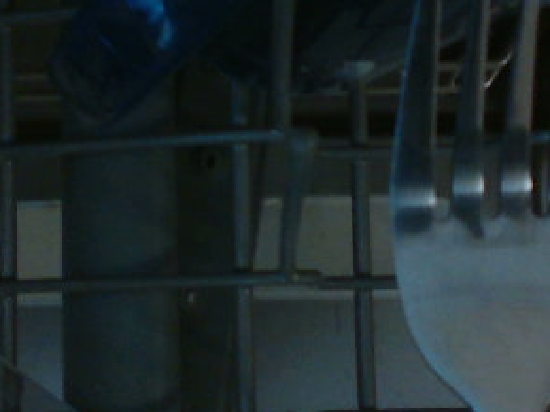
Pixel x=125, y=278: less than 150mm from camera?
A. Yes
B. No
B
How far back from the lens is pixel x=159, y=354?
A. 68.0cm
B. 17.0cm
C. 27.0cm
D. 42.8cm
C
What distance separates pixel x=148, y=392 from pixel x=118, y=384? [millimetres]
7mm
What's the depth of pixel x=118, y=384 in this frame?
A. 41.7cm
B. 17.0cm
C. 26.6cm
C
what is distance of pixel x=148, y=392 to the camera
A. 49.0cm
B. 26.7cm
B
